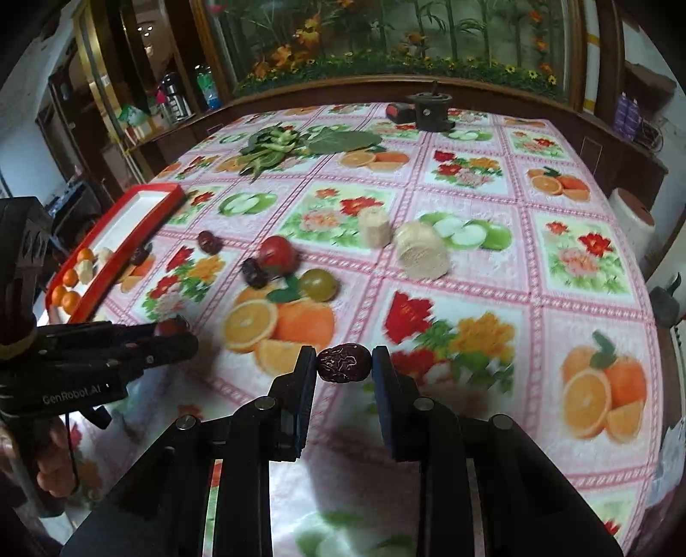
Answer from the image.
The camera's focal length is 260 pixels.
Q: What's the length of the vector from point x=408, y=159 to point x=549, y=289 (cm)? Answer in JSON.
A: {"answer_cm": 23.0}
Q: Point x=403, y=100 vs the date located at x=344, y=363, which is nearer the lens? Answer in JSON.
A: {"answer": "date located at x=344, y=363"}
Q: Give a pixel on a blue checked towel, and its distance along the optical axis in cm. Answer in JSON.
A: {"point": null, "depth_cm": null}
